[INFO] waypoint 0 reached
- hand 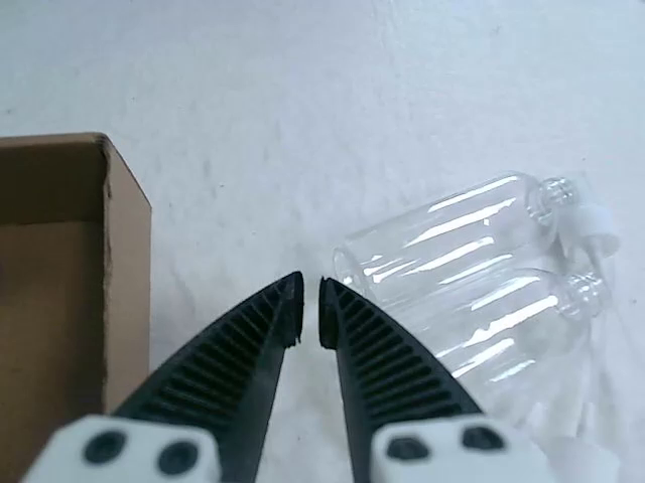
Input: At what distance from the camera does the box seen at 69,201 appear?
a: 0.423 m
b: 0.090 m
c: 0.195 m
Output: c
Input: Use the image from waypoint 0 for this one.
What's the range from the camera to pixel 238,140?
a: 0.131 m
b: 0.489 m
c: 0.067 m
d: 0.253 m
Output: d
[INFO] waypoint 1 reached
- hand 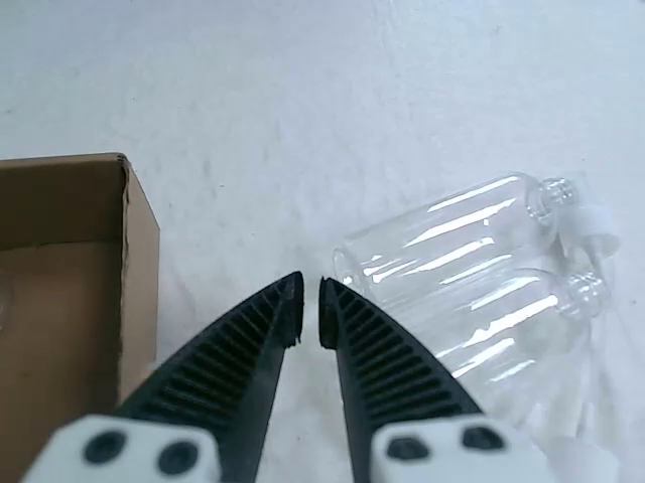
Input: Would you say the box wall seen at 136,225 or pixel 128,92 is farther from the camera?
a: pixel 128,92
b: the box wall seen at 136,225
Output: a
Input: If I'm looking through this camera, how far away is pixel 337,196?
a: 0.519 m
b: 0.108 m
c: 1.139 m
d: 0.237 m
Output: d
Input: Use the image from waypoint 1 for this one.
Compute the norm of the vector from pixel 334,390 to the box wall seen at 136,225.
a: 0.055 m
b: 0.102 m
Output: b
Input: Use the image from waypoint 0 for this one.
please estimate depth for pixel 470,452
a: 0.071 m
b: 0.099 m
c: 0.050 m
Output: a
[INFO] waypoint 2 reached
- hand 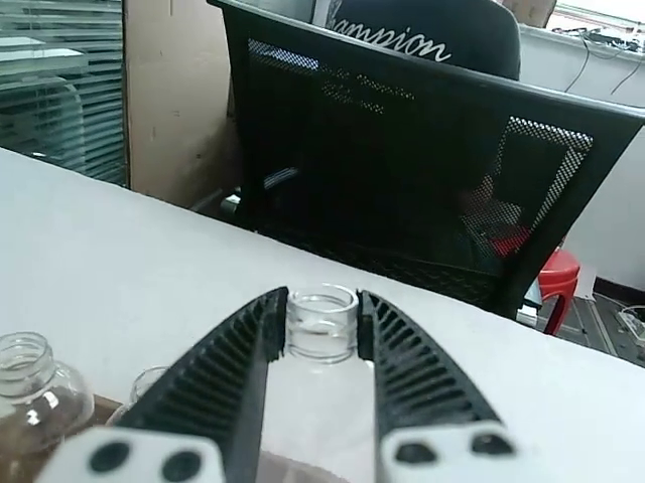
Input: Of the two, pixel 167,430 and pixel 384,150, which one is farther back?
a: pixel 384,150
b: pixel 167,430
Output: a
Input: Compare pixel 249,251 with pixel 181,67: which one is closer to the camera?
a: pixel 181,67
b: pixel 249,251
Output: b
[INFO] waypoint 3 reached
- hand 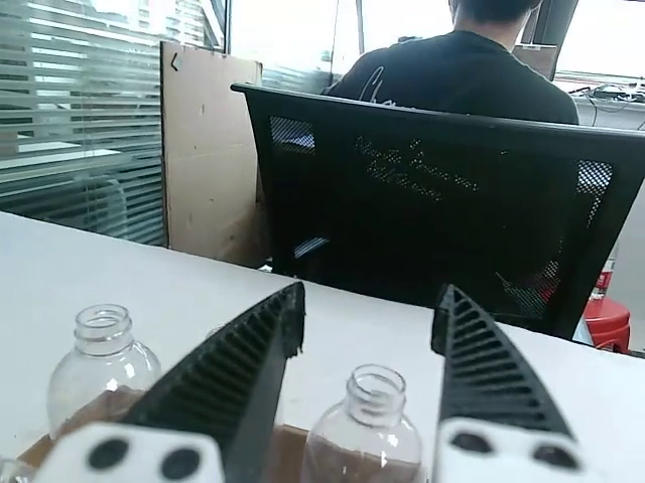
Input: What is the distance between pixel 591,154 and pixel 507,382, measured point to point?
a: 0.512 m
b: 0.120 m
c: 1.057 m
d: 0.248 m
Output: a
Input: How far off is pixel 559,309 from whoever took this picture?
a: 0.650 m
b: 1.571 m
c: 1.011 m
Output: a
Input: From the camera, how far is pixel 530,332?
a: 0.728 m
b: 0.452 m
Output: b
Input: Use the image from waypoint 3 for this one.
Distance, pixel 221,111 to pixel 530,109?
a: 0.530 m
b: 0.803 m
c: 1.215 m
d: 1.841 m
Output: b
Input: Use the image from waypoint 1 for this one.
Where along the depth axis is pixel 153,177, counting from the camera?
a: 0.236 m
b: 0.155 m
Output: a
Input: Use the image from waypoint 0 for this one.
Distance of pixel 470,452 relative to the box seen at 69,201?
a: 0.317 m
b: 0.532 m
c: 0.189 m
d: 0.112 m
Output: c
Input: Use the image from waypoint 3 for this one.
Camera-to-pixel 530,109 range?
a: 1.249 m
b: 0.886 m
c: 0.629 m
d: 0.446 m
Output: c
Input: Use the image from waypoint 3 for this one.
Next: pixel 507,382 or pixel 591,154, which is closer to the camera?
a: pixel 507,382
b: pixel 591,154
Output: a
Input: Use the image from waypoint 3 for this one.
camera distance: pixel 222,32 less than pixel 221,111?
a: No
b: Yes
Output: a
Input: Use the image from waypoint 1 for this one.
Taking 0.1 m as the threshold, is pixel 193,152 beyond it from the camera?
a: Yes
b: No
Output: a
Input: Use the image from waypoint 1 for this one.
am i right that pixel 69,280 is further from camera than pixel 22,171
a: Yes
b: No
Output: a
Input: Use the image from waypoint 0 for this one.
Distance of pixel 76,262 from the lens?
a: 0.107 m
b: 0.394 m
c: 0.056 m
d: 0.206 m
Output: d
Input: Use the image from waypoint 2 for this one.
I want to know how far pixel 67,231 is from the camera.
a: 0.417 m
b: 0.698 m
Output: a
